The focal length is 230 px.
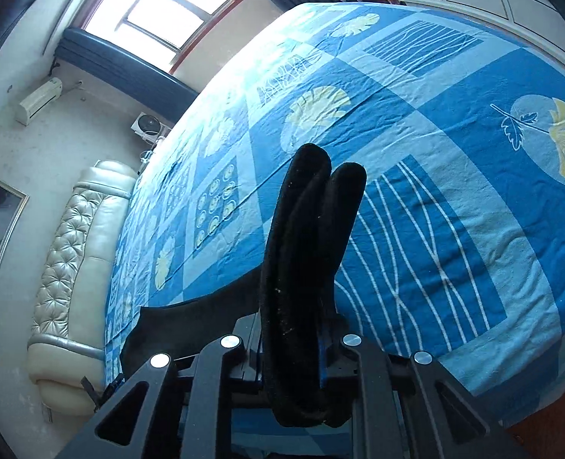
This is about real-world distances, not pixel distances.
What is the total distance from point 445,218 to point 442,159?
2.28 inches

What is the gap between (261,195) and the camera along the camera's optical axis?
12.83 inches

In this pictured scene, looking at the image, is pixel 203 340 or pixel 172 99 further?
pixel 172 99

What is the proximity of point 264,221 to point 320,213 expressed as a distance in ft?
0.666

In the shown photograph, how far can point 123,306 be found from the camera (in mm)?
791

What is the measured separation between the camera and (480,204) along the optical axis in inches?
5.09

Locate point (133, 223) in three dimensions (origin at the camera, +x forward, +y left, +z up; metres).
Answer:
(1.177, 0.887, 0.043)

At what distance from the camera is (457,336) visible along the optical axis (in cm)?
11.2

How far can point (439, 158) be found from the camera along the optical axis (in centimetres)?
16.6

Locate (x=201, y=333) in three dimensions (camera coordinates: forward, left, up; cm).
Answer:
(30.2, 12.1, -15.2)

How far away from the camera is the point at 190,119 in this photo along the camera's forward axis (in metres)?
1.102

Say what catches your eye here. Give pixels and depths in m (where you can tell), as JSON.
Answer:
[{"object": "bed cover", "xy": [459, 174], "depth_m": 0.148}, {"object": "wooden floor", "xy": [546, 436]}, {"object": "pants", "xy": [307, 231], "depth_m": 0.096}]

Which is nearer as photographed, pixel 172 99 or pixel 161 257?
pixel 161 257

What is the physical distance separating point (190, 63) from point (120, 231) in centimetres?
234.6

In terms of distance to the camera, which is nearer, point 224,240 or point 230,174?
point 224,240

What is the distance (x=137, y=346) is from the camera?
45.4 centimetres

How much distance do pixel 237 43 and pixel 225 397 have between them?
332.5cm

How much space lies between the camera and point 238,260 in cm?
30.9
